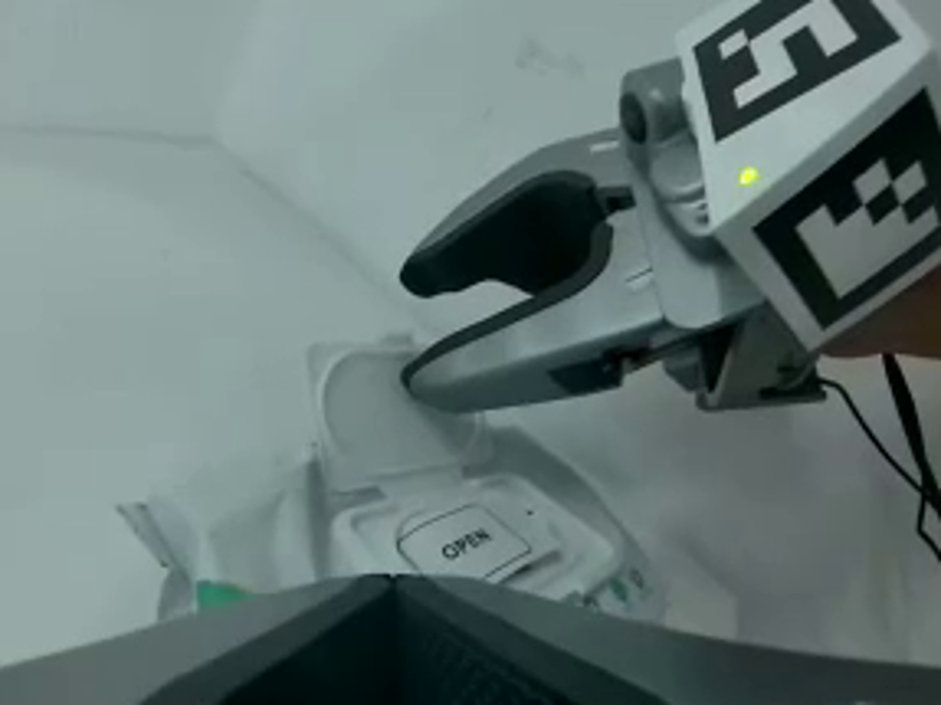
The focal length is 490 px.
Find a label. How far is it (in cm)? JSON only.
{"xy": [457, 542], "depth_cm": 15.8}
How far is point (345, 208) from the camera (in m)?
0.431
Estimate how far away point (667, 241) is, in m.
0.138
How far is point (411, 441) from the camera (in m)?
0.186
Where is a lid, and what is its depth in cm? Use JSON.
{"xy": [378, 437], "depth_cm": 17.9}
